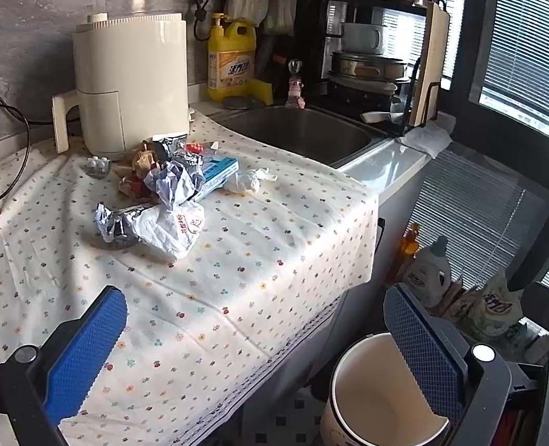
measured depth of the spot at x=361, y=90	76 centimetres
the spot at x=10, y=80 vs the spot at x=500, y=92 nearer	the spot at x=10, y=80
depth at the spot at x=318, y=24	81 centimetres
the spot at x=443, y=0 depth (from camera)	60 centimetres
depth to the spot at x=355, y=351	55 centimetres
